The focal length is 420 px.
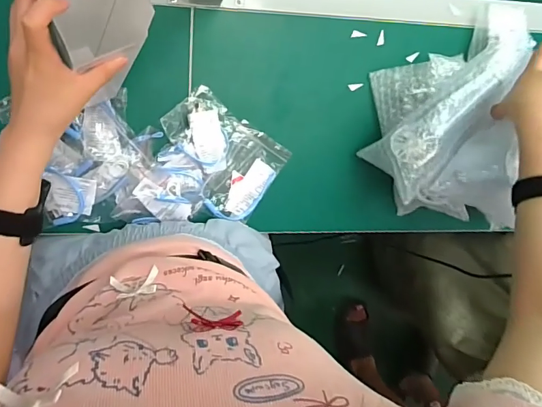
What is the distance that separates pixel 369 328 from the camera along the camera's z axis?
56.98 inches

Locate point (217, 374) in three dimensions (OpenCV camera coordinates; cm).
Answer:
(-3.2, 9.7, 24.9)

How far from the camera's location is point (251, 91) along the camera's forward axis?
545 millimetres

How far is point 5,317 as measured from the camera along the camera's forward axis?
0.345m

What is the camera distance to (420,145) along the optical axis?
1.689 feet

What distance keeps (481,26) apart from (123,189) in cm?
53.4

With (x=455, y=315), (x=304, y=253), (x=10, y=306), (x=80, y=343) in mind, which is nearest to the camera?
(x=80, y=343)

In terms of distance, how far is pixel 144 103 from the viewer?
511 millimetres

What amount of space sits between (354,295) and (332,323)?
0.124 m

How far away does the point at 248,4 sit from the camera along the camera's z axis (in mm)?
517

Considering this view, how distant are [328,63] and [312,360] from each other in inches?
16.49

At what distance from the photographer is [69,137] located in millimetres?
493

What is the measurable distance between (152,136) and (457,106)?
0.368 m

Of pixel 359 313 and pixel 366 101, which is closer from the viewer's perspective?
pixel 366 101

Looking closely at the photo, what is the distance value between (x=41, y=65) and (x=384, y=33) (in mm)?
451

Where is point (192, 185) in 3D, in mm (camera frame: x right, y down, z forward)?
(-105, -24, 539)

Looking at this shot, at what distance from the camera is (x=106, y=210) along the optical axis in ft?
1.706

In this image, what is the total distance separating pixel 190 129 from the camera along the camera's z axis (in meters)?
0.521

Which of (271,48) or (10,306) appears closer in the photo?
(10,306)

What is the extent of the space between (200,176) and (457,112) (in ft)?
1.047

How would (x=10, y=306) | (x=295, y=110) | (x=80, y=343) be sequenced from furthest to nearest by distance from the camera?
(x=295, y=110) > (x=10, y=306) > (x=80, y=343)

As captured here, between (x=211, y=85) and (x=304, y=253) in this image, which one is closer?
(x=211, y=85)

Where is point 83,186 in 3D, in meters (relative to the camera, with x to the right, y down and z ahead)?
(-0.234, -0.022, 0.497)
